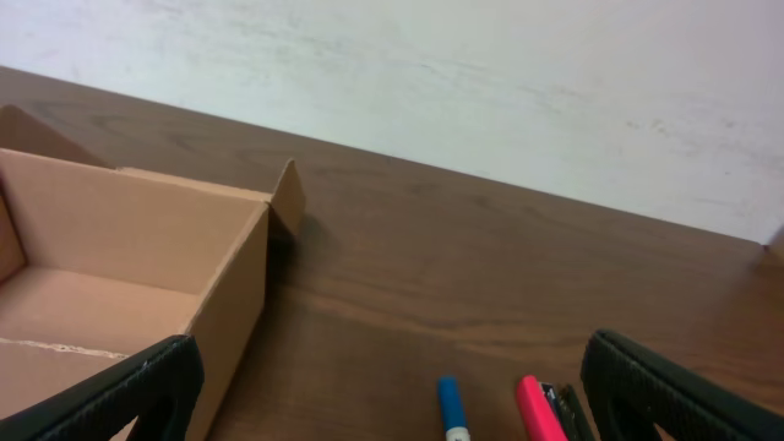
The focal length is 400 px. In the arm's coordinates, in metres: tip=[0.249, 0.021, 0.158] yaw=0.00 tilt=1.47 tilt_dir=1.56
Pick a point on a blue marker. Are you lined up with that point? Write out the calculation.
Blue marker: pixel (453, 415)
Spot straight below the gripper: below the picture
Offset right in the picture ≈ 0.069 m
Offset up in the picture ≈ 0.093 m
Picture right, in the arm's axes = (cos(yaw), sin(yaw)) = (cos(0.00), sin(0.00)) = (1.000, 0.000)
Picture up, in the arm's axes = (-sin(yaw), cos(yaw)) = (0.000, 1.000)
Move = offset right · picture right + offset up · picture up = 0.069 · (1.000, 0.000) + 0.093 · (0.000, 1.000) = (0.069, 0.093) m
Target = tip + move = (0.249, 0.021) + (0.069, 0.093) = (0.318, 0.114) m
Distance to move = √(0.069² + 0.093²) = 0.116 m
Lined up (within 0.02 m)? 0.116 ≥ 0.02, so no
